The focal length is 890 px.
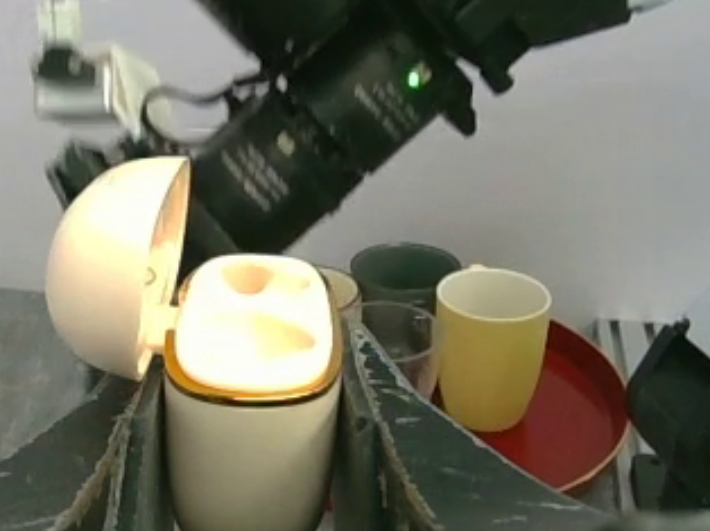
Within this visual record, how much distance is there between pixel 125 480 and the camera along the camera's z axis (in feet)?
0.278

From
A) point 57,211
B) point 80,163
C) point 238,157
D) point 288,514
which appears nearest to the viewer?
point 288,514

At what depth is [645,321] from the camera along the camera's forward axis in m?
0.831

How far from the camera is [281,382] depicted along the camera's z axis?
10.5 centimetres

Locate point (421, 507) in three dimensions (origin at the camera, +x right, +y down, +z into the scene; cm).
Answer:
(0.5, 2.0, 7.7)

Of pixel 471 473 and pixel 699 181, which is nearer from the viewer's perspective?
pixel 471 473

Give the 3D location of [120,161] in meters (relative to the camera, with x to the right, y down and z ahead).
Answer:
(-0.091, -0.040, 0.337)

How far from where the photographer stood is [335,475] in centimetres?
12.5

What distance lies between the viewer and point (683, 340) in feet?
1.635

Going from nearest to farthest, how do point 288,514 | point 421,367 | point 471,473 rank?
point 471,473, point 288,514, point 421,367

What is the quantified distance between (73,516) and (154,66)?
77.9 centimetres

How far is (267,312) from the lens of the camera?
0.118 meters

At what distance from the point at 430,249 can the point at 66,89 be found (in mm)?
436

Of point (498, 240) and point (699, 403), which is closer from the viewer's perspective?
point (699, 403)

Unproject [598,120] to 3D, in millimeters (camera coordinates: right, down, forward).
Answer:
(202, -122, 761)

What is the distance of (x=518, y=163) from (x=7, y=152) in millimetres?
502

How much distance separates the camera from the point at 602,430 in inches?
26.63

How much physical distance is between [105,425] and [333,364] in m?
0.030

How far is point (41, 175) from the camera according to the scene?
871mm

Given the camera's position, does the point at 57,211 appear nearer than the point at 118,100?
No

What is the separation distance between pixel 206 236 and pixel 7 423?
415 mm

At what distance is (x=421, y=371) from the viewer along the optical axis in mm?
618
